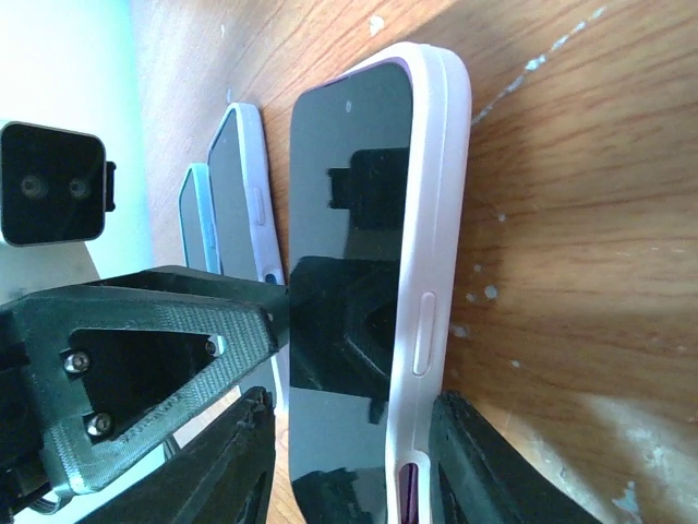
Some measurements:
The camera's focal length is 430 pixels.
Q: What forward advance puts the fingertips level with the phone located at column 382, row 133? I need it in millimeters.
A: Roughly 23 millimeters
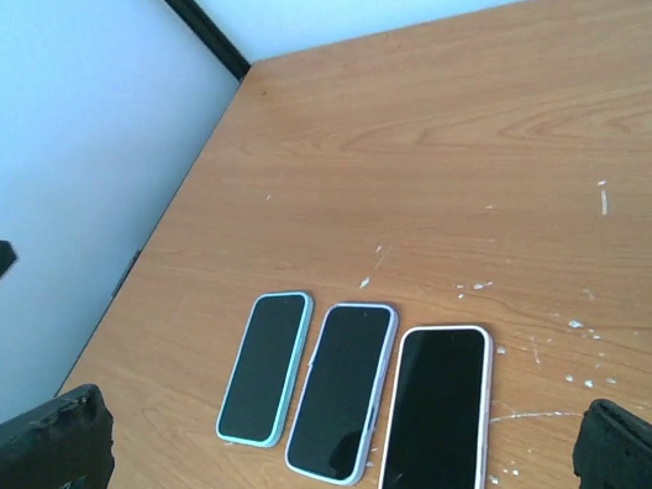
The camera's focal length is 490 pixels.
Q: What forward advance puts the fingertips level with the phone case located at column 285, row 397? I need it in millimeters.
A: Roughly 256 millimeters
